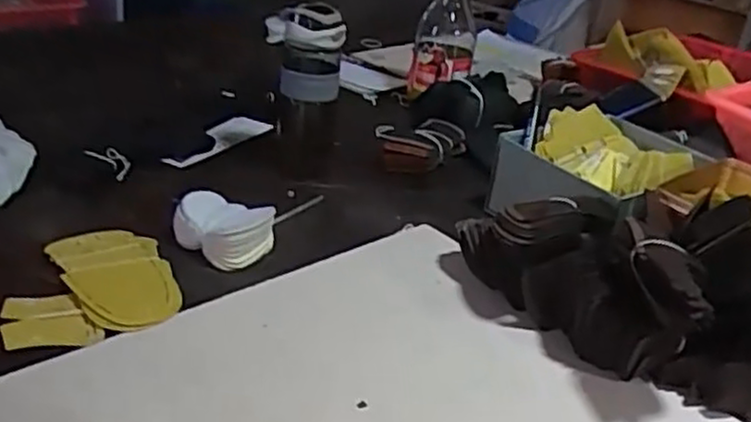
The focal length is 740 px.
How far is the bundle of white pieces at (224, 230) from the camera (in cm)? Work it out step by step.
Endpoints: (173, 230), (273, 230)
Real size ≈ 11.5 cm
Apparent size = 273 − 173 = 100 px
Distance from the camera = focal length × real size / apparent size = 740 × 11.5 / 100 = 85.1 cm
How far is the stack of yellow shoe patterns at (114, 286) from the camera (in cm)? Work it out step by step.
Endpoints: (44, 248), (181, 305)
Real size ≈ 15.3 cm
Apparent size = √((181 − 44)² + (305 − 248)²) = 148 px
Distance from the camera = focal length × real size / apparent size = 740 × 15.3 / 148 = 76.5 cm
